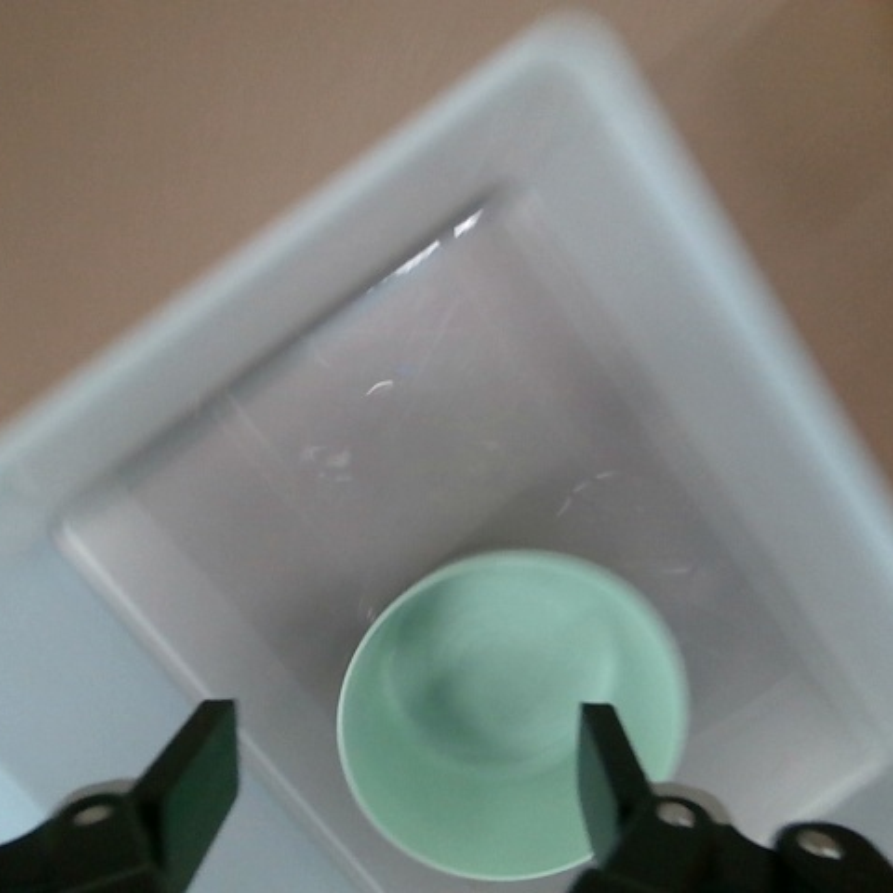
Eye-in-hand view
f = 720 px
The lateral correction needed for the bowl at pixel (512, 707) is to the right.
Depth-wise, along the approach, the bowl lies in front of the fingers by 5 inches.
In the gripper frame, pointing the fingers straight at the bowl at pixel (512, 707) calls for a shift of 1 inch to the right and 2 inches down.
